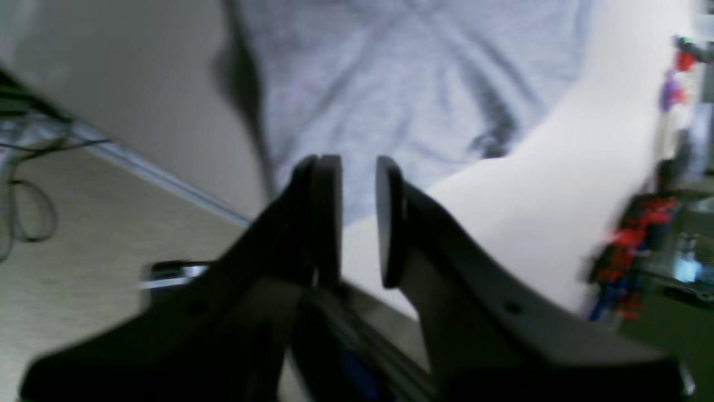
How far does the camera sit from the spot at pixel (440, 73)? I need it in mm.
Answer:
237 millimetres
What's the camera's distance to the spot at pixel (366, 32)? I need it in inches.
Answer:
7.6 inches
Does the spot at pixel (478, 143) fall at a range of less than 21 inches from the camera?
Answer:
yes
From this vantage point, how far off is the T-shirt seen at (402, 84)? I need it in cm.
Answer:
22.0 centimetres
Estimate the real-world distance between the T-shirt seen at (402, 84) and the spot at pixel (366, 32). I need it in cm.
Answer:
4.4 centimetres
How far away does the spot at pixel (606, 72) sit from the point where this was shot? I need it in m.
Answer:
0.410 metres
